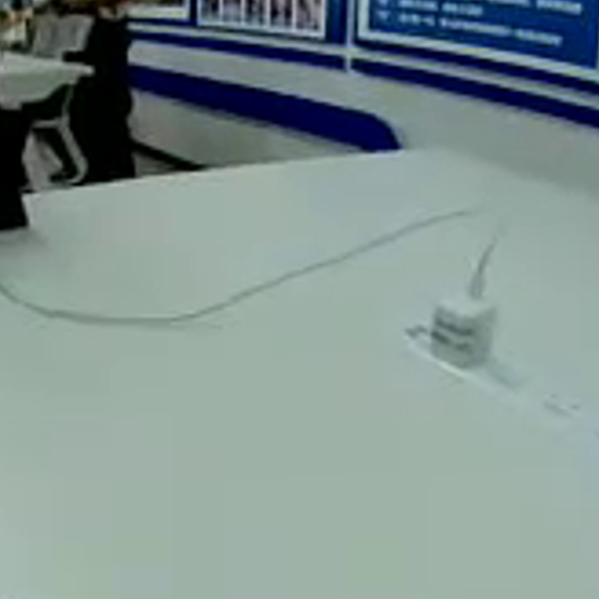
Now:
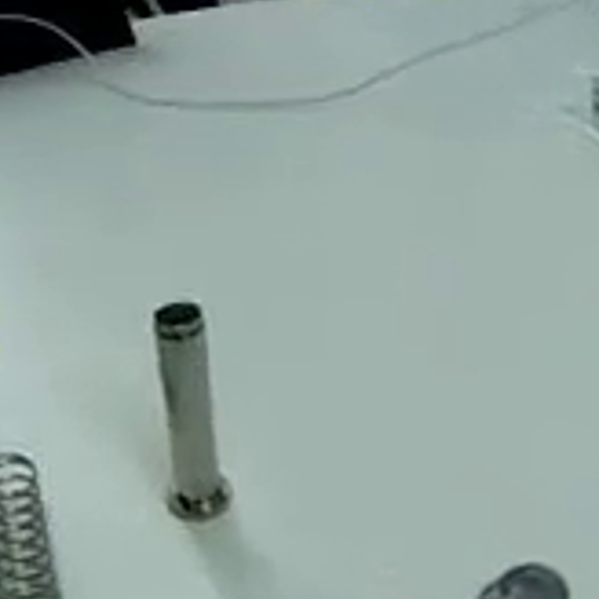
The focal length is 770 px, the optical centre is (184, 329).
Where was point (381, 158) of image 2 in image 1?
[224, 392]
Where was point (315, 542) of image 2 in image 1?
out of view
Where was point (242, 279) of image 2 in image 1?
[78, 524]
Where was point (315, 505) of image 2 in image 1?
out of view
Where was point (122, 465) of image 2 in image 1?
out of view
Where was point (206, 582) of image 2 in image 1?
out of view
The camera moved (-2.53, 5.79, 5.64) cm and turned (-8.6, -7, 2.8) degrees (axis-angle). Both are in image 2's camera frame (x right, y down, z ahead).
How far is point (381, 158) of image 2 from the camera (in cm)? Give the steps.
Match in image 1: (224, 392)
Lens distortion: too large to triangulate
Depth: about 39.5 cm
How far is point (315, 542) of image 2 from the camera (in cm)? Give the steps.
Match in image 1: out of view, so can't triangulate
Depth: about 18.6 cm
